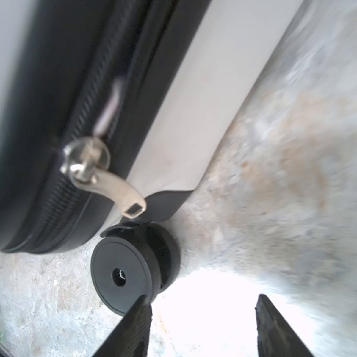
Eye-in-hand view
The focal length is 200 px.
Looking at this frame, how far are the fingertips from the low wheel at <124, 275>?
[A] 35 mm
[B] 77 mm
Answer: B
